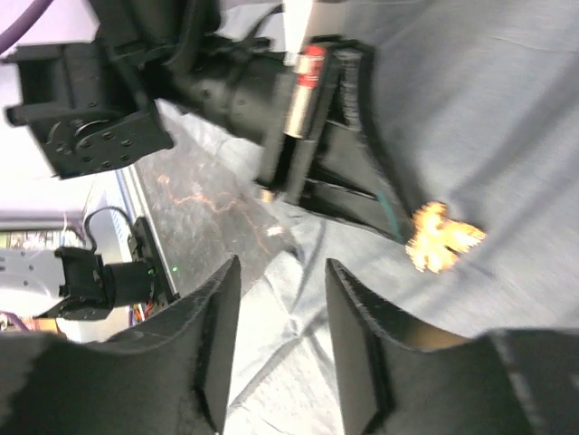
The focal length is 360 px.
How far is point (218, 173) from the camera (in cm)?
41.0
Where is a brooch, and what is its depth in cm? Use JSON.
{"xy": [441, 237], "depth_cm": 22.1}
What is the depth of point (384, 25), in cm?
25.2
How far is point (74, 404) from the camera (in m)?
0.037
